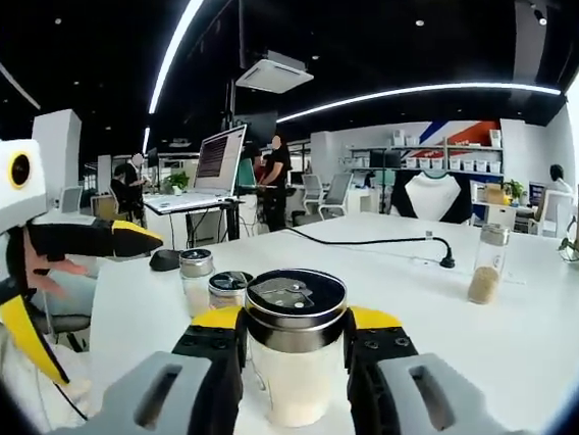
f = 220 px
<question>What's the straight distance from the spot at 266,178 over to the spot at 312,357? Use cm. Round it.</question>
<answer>Approx. 217 cm.</answer>
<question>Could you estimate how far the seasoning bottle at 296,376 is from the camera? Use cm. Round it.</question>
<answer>Approx. 9 cm.</answer>
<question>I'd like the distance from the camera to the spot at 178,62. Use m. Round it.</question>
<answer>Approx. 2.45 m.</answer>
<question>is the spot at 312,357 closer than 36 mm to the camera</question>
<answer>No.</answer>
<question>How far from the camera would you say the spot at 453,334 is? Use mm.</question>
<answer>Approx. 176 mm.</answer>
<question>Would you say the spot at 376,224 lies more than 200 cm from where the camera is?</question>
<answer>No.</answer>
